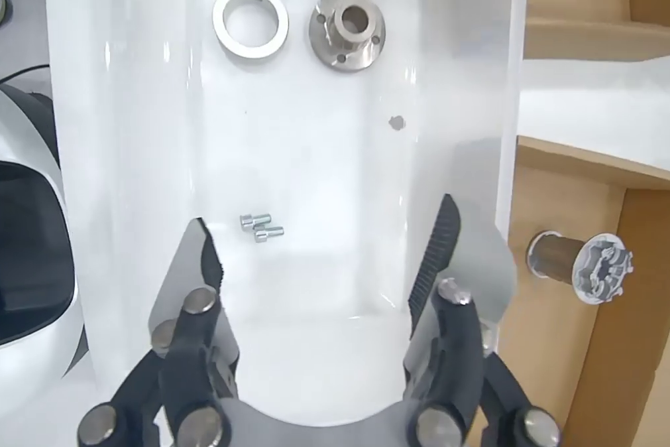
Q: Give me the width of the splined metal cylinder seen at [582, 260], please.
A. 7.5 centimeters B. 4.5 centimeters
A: B. 4.5 centimeters
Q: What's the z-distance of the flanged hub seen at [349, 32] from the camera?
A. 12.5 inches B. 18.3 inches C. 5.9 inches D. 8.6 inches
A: D. 8.6 inches
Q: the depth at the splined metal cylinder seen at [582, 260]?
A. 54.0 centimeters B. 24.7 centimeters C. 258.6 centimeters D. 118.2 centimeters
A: B. 24.7 centimeters
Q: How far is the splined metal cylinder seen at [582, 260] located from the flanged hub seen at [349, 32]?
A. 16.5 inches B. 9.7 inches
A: B. 9.7 inches
